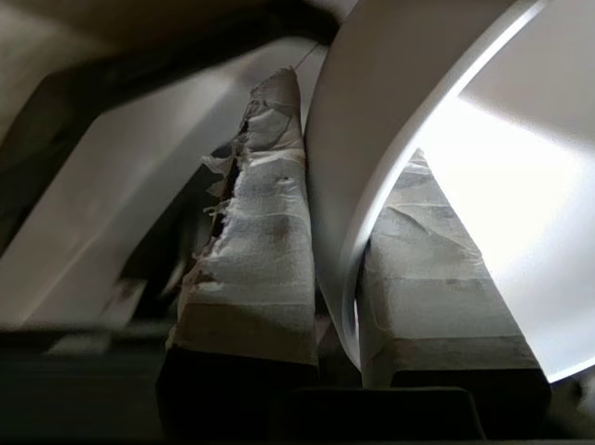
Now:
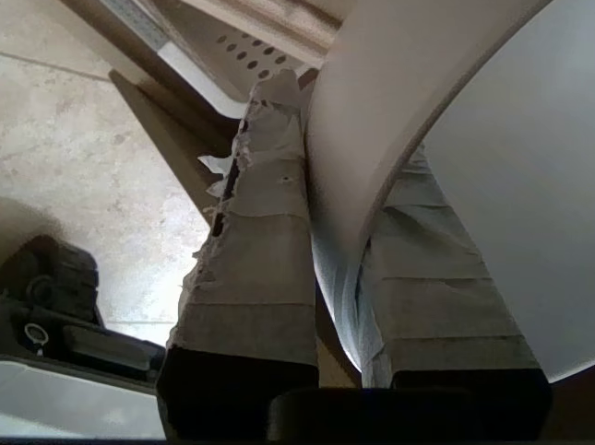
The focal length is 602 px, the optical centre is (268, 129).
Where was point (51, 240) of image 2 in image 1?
out of view
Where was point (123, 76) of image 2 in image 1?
out of view
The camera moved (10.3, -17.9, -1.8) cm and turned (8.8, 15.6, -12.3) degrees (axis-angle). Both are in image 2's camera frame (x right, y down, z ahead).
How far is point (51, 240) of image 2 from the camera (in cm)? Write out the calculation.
Same point in image 1: out of view, so can't triangulate
Depth by eye ≈ 65.4 cm
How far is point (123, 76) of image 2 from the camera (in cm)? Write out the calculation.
Same point in image 1: out of view, so can't triangulate
Depth by eye ≈ 56.5 cm
